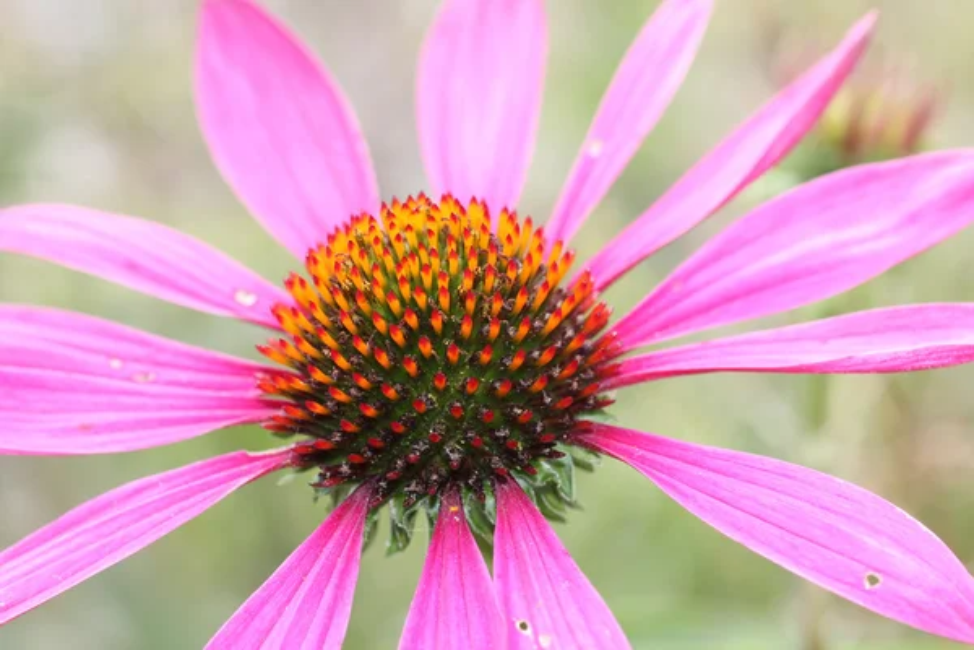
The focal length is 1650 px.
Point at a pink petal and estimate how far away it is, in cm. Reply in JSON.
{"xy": [734, 161], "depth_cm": 14.0}
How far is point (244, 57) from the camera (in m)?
0.16
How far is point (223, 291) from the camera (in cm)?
15.2
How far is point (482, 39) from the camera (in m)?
0.16
